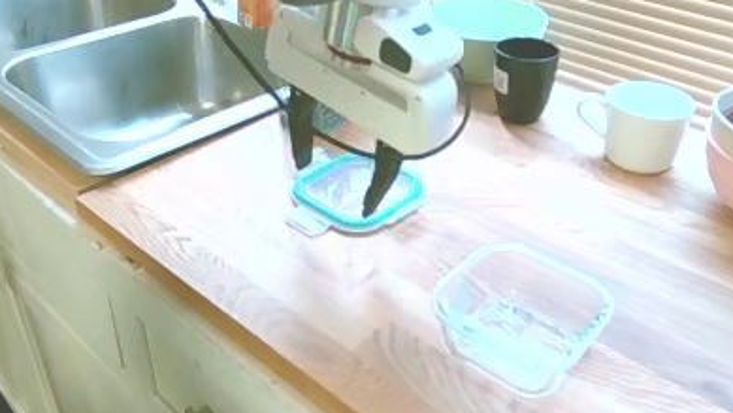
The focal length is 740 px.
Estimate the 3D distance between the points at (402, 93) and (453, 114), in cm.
4.8
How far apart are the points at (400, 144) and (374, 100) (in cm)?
4.4
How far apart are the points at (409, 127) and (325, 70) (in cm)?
10.1
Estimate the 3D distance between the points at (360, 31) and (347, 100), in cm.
8.7
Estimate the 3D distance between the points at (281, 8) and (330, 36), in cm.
8.9
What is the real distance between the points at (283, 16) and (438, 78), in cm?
16.4
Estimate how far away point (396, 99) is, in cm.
62.6
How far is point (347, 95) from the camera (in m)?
0.659
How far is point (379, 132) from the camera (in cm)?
64.9
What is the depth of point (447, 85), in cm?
61.5
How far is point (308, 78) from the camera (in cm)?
68.5
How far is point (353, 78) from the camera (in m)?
0.651
